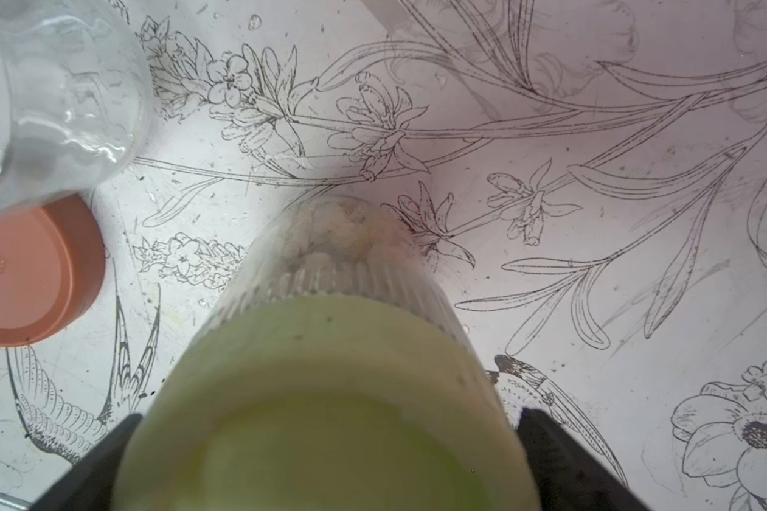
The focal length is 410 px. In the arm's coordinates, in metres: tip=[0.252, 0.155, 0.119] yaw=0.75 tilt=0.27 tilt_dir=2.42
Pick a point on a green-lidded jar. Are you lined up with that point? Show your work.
Green-lidded jar: pixel (326, 451)
Spot straight below the gripper: (336, 439)
Offset right in the picture ≈ -0.001 m
Offset up in the picture ≈ 0.015 m, ignoring height (the point only appears below the landing spot because of the viewpoint)
Picture right, in the arm's axes = (cos(yaw), sin(yaw)) = (cos(0.75), sin(0.75)) = (0.732, 0.682)
Picture up, in the arm's axes = (-sin(yaw), cos(yaw)) = (-0.682, 0.732)
Move = offset right × picture right + offset up × picture up = -0.001 × (0.732, 0.682) + 0.015 × (-0.682, 0.732) = (-0.011, 0.010) m
New position = tip + move = (0.252, 0.155) + (-0.011, 0.010) = (0.241, 0.165) m
Distance to move = √((-0.011)² + 0.010²) = 0.015 m
Lined up (within 0.02 m)? 0.015 < 0.02, so yes
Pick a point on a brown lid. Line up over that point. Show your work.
Brown lid: pixel (10, 281)
Spot straight below the gripper: (336, 439)
Offset right in the picture ≈ -0.158 m
Offset up in the picture ≈ -0.004 m
Picture right, in the arm's axes = (cos(yaw), sin(yaw)) = (cos(0.75), sin(0.75)) = (0.732, 0.682)
Picture up, in the arm's axes = (-sin(yaw), cos(yaw)) = (-0.682, 0.732)
Move = offset right × picture right + offset up × picture up = -0.158 × (0.732, 0.682) + (-0.004) × (-0.682, 0.732) = (-0.113, -0.111) m
New position = tip + move = (0.252, 0.155) + (-0.113, -0.111) = (0.139, 0.044) m
Distance to move = √((-0.113)² + (-0.111)²) = 0.158 m
Lined up to begin with (within 0.02 m)? 0.158 ≥ 0.02, so no
